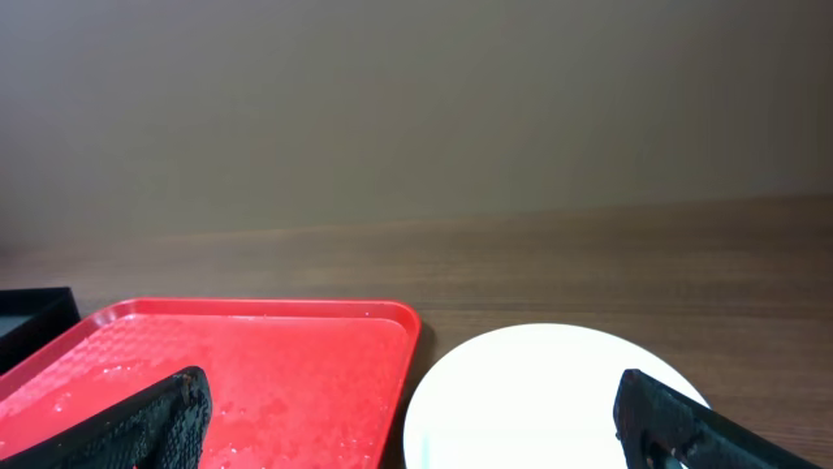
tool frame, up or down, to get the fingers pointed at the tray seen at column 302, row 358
down
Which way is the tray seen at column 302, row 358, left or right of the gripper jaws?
left
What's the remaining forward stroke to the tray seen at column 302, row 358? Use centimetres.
23.0 cm
